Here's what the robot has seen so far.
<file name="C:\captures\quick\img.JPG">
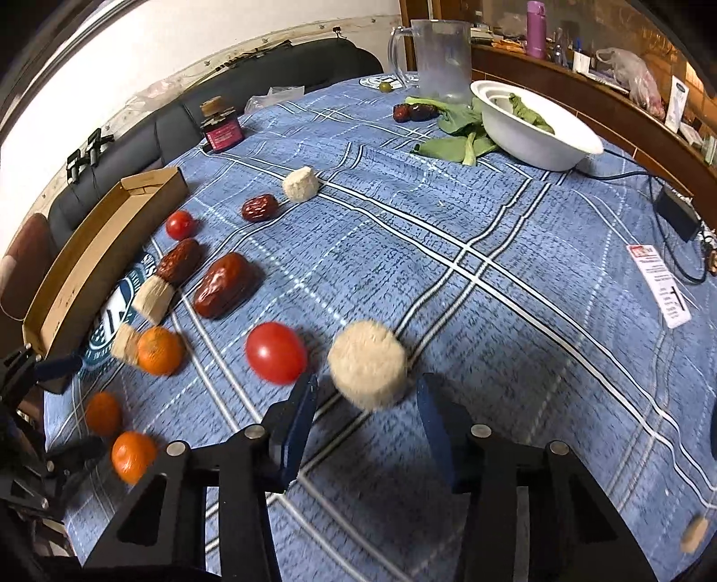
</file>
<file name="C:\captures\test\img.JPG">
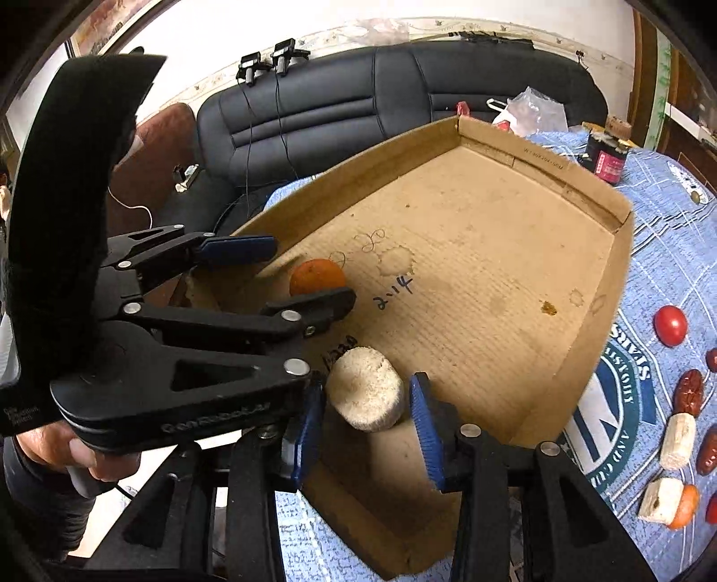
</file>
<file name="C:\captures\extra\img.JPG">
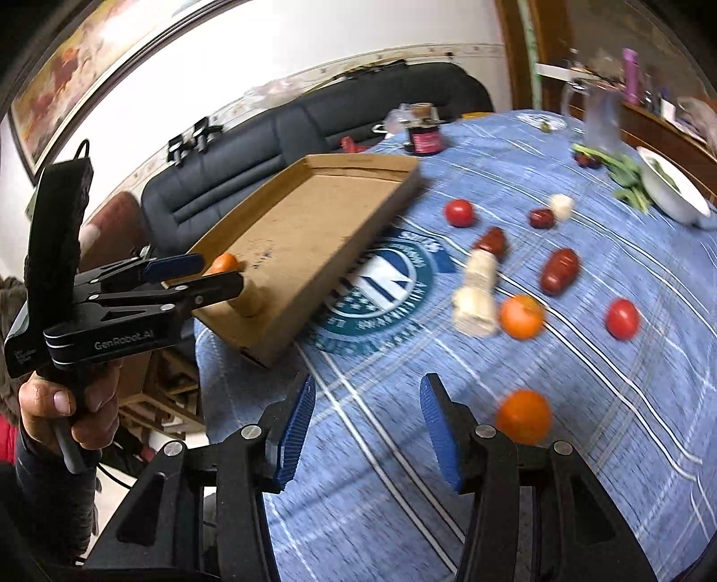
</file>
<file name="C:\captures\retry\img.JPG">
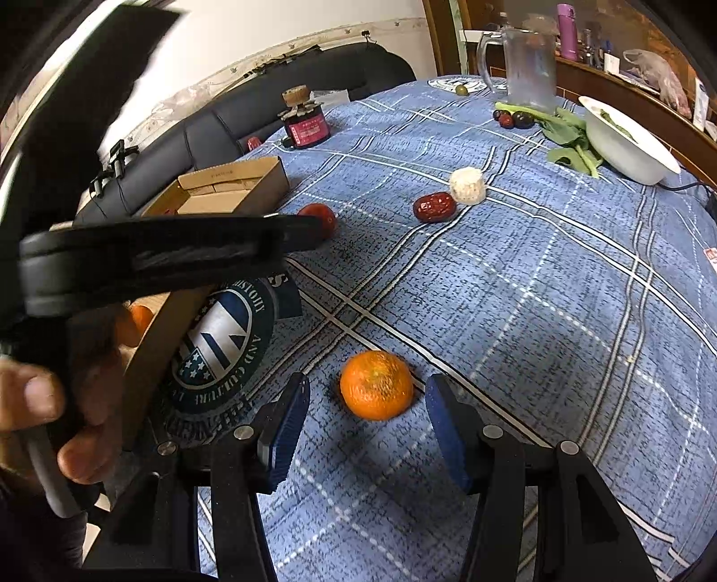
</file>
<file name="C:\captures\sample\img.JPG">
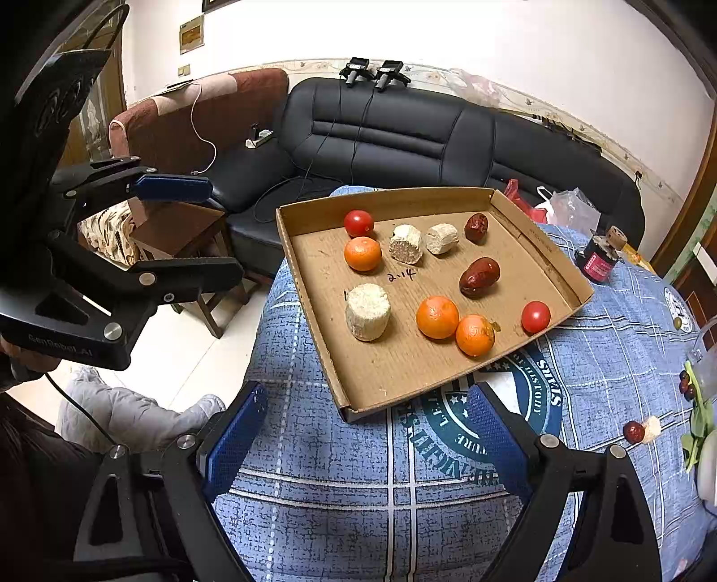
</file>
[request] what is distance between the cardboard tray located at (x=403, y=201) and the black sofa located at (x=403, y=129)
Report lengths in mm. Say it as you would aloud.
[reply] nine hundred two millimetres
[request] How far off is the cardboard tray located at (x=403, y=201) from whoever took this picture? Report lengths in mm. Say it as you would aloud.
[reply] three hundred two millimetres
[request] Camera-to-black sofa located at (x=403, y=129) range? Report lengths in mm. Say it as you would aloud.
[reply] nine hundred fifty-six millimetres
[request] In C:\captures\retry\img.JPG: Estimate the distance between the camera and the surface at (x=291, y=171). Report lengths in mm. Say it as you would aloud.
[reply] two hundred ninety-four millimetres
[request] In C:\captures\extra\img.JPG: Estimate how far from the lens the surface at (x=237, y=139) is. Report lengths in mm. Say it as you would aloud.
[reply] nine hundred fifty-five millimetres
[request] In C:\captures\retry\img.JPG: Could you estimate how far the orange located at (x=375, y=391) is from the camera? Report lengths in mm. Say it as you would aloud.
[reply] one hundred eleven millimetres
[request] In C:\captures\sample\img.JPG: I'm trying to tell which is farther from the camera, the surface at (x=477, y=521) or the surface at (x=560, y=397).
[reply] the surface at (x=560, y=397)
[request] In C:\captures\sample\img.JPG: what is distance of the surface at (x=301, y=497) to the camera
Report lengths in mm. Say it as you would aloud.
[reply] one hundred thirty-six millimetres
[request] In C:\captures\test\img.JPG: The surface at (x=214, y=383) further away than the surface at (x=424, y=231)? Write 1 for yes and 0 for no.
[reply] 0
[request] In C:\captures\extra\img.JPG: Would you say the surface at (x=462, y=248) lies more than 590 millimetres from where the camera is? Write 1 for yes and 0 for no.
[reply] 0
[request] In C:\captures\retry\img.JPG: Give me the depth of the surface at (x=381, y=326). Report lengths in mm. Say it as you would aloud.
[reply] one hundred fifty-four millimetres
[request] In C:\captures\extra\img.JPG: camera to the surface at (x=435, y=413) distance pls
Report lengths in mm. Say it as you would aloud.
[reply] ninety-four millimetres
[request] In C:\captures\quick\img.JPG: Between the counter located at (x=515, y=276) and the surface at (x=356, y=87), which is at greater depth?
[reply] the surface at (x=356, y=87)
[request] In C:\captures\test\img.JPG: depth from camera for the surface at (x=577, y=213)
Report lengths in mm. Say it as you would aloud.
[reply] one hundred eighty-seven millimetres
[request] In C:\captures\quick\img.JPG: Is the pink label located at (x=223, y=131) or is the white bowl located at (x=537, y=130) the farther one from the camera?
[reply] the pink label
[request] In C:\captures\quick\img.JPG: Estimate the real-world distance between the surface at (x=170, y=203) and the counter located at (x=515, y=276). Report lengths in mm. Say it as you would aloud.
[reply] three hundred fifty-seven millimetres
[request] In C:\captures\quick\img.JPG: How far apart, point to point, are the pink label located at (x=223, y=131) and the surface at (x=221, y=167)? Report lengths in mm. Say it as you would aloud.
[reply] eighty-five millimetres
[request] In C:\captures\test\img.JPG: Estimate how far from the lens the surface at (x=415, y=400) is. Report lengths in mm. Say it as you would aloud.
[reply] one hundred four millimetres
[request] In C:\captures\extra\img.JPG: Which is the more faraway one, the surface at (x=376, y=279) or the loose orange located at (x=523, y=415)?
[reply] the surface at (x=376, y=279)
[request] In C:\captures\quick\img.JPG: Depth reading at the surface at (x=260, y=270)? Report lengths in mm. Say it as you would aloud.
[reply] one hundred seventy-nine millimetres
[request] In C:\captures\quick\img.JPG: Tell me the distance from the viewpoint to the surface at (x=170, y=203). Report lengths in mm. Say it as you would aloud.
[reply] two hundred fifty-one millimetres
